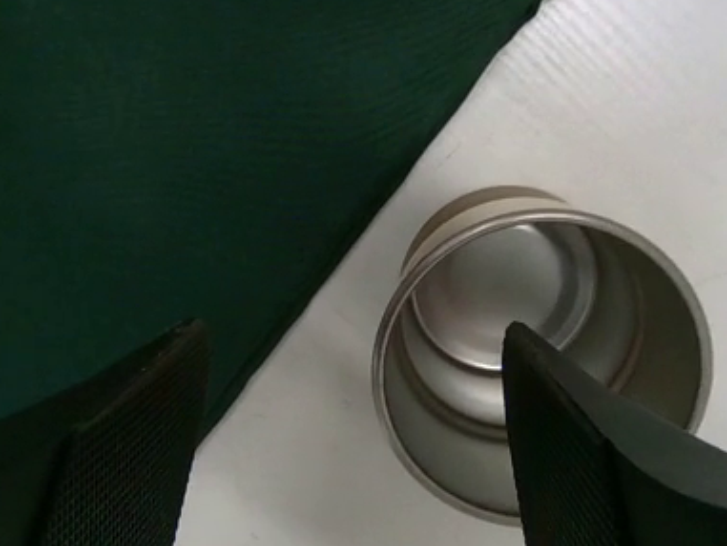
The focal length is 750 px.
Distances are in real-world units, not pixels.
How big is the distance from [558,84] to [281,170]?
92 millimetres

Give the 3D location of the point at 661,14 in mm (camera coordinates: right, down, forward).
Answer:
(92, -80, 225)

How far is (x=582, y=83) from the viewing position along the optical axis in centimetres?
23.1

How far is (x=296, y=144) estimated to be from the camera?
237 millimetres

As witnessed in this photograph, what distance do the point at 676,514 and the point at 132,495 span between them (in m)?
0.075

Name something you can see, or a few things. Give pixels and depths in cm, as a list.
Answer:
- steel cup [537, 264]: 24.5 cm

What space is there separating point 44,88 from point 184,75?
4.5 cm

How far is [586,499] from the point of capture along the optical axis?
0.087m

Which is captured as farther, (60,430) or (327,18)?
(327,18)

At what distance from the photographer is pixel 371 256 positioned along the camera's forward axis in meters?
0.249

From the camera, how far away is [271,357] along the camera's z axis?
0.261 metres

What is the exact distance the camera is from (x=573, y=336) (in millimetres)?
238

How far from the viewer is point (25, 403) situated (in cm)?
26.5

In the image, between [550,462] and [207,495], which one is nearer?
[550,462]

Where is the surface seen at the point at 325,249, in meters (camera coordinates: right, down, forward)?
(-0.012, -0.008, 0.246)

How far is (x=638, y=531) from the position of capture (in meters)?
0.070

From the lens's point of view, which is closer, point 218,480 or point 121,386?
point 121,386

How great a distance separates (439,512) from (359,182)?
0.124 m
